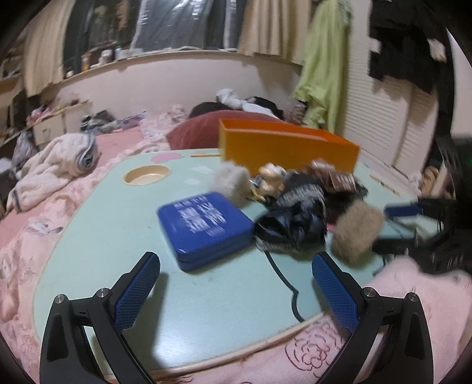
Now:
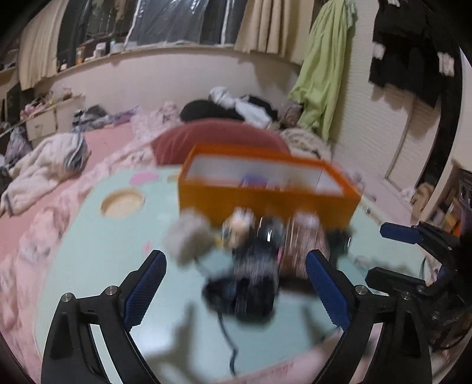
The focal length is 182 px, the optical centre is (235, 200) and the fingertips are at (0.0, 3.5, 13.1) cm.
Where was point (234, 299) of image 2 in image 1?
[290, 229]
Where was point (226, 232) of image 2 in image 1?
[261, 181]
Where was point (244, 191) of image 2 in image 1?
[275, 143]
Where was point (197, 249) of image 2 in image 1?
[241, 194]
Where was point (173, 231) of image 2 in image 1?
[220, 176]
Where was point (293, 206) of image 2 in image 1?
[311, 158]
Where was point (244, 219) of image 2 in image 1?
[276, 167]
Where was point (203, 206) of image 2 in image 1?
[241, 159]
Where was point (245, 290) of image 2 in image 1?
[300, 215]
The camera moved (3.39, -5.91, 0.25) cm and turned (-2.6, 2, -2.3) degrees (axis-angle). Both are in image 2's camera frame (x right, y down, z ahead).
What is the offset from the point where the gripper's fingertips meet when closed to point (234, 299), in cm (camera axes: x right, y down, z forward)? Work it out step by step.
Match in image 1: (290, 229)
Lens distortion: too large to triangulate
Depth ≈ 12.5 cm
Right of the camera ≈ -0.1 cm
Down from the camera ≈ 7.5 cm
From the fingertips = (right, down, depth) − fingertips = (-0.1, 7.5, 12.5) − (0.0, 3.5, 13.1) = (-0.1, 4.0, -0.6) cm
Would closing now pinch that exact spot? no
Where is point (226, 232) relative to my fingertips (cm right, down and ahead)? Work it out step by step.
Match in image 1: (261, 181)
Lens distortion: small
Corrected for the turn = (261, 181) rotated by (2.6, -2, 2.3) degrees = (256, 174)
Shift in y = 174 − 232 = -58 px
Pixels from centre = 174 − 200 = -26 px
Depth = (focal length × move down − pixels from centre × move ahead) ÷ shift = (182 × (-5.91) − (-26) × 0.25) ÷ (-58) = (-1075.62 − (-6.5)) ÷ (-58) = -1069.12 ÷ (-58) = 18.4 cm
Right of the camera = (x − centre x) × depth ÷ focal length = (226 − 235) × 18.4 ÷ 182 = -0.9 cm
Down from the camera = (y − centre y) × depth ÷ focal length = (232 − 200) × 18.4 ÷ 182 = 3.2 cm
From the fingertips = (right, down, depth) − fingertips = (-0.9, 3.2, 18.4) − (0.0, 3.5, 13.1) = (-0.9, -0.3, 5.3) cm
Would closing now pinch that exact spot? no
